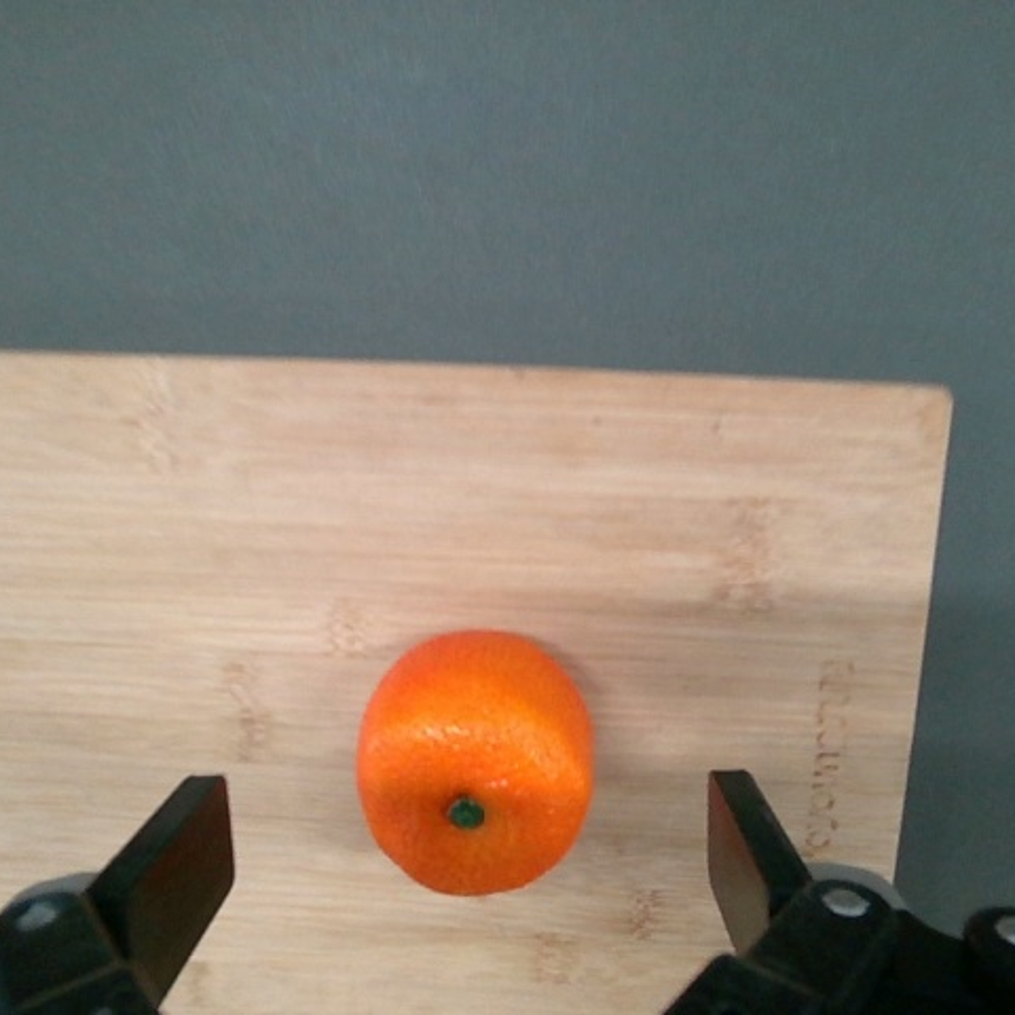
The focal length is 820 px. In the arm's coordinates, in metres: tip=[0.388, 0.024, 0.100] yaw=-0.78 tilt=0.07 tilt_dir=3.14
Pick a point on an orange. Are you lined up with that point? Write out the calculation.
Orange: pixel (478, 730)
Going straight down, the gripper lands at: (491, 741)
Offset right in the image ≈ -0.004 m
Offset up in the image ≈ 0.002 m
Image right, in the arm's axes = (cos(yaw), sin(yaw)) = (cos(-0.78), sin(-0.78)) = (0.711, -0.703)
Image up, in the arm's axes = (-sin(yaw), cos(yaw)) = (0.703, 0.711)
Move = offset right × image right + offset up × image up = -0.004 × (0.711, -0.703) + 0.002 × (0.703, 0.711) = (-0.001, 0.004) m
Goal = tip + move = (0.388, 0.024) + (-0.001, 0.004) = (0.387, 0.028) m
Distance to move = √((-0.001)² + 0.004²) = 0.004 m
Lined up (within 0.02 m)? 0.004 < 0.02, so yes
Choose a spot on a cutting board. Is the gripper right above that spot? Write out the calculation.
Cutting board: pixel (168, 565)
Going straight down, the gripper lands at: (491, 741)
Offset right in the image ≈ -0.107 m
Offset up in the image ≈ 0.035 m
Image right, in the arm's axes = (cos(yaw), sin(yaw)) = (cos(-0.78), sin(-0.78)) = (0.711, -0.703)
Image up, in the arm's axes = (-sin(yaw), cos(yaw)) = (0.703, 0.711)
Move = offset right × image right + offset up × image up = -0.107 × (0.711, -0.703) + 0.035 × (0.703, 0.711) = (-0.051, 0.100) m
Goal = tip + move = (0.388, 0.024) + (-0.051, 0.100) = (0.337, 0.124) m
Distance to move = √((-0.051)² + 0.100²) = 0.112 m
Lined up (within 0.02 m)? 0.112 ≥ 0.02, so no
